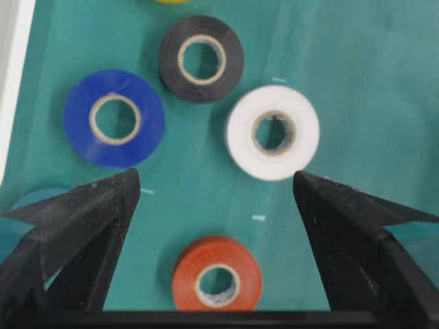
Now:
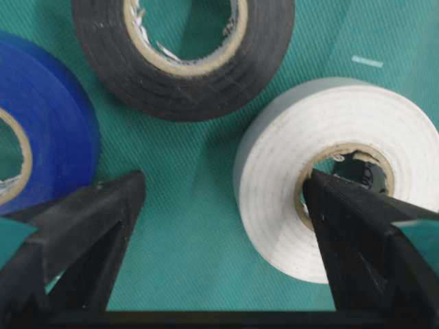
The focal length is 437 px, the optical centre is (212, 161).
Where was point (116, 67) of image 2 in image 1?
[174, 81]
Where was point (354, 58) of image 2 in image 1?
[273, 78]
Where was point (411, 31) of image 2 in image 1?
[297, 66]
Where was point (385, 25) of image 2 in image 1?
[284, 63]
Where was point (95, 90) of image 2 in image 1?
[162, 96]
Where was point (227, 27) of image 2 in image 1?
[217, 67]
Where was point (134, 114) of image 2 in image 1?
[178, 106]
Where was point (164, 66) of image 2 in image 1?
[193, 81]
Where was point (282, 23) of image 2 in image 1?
[239, 62]
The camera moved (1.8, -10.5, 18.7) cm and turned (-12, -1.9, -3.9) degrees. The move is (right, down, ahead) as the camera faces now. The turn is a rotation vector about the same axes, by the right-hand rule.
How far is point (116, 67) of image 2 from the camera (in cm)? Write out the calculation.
In image 1: (174, 81)
Lens distortion: small
Corrected for the turn = (174, 81) rotated by (12, 1.9, 3.9) degrees = (196, -21)
Parallax in y = -21 - 67 = -88 px
Pixels from centre = -21 - 161 = -182 px
Depth = (focal length * move down - pixels from centre * move ahead) / parallax = (437 * (-10.5) - (-182) * 18.7) / (-88) = (-4588.5 - (-3403.4)) / (-88) = -1185.1 / (-88) = 13.5 cm
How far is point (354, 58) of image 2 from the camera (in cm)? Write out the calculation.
In image 1: (273, 78)
Lens distortion: small
Corrected for the turn = (273, 78) rotated by (12, 1.9, 3.9) degrees = (301, -18)
Parallax in y = -18 - 58 = -76 px
Pixels from centre = -18 - 161 = -179 px
Depth = (focal length * move down - pixels from centre * move ahead) / parallax = (437 * (-10.5) - (-179) * 18.7) / (-76) = (-4588.5 - (-3347.3)) / (-76) = -1241.2 / (-76) = 16.3 cm
